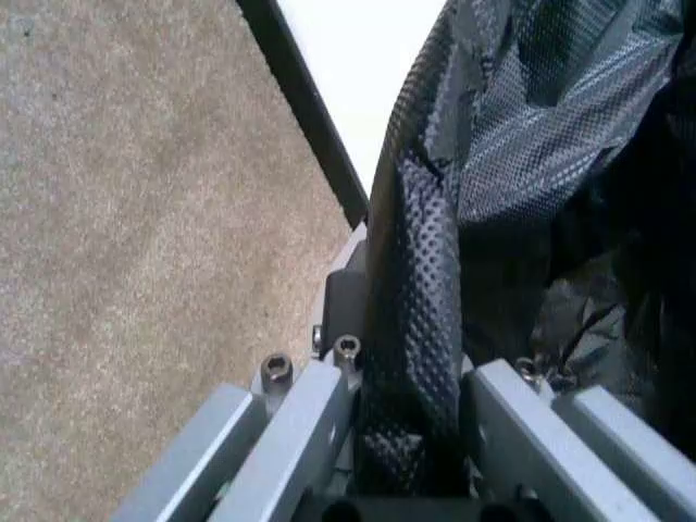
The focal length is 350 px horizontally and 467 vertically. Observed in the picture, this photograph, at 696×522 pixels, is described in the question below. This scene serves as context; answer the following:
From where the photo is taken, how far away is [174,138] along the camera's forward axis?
1.191 ft

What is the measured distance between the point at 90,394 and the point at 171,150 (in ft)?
0.614

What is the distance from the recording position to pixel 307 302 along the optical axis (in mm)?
515

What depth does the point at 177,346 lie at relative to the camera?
364 mm

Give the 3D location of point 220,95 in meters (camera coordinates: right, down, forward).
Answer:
(-0.145, -0.146, 0.404)

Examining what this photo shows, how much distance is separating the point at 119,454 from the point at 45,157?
202 millimetres

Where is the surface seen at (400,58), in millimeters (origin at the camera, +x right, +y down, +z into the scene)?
(61, -173, 391)

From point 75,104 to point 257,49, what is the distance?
0.694 feet

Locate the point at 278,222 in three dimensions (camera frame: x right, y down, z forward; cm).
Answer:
(-9.0, -4.2, 47.2)

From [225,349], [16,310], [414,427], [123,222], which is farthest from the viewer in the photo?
[225,349]

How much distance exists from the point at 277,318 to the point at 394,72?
0.894ft

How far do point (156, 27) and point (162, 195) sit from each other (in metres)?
0.126

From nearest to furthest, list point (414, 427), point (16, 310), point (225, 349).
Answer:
point (414, 427)
point (16, 310)
point (225, 349)

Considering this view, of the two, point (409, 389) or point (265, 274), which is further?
point (265, 274)

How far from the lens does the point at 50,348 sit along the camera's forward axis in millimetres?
282

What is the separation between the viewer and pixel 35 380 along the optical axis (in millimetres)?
275

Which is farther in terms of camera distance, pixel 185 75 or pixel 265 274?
pixel 265 274

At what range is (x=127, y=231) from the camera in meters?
0.329

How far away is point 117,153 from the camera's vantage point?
322 mm

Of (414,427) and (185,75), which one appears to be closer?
(414,427)

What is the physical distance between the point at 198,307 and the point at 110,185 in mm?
123

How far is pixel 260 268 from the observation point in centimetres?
45.0

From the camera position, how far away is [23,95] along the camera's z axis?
0.272 meters
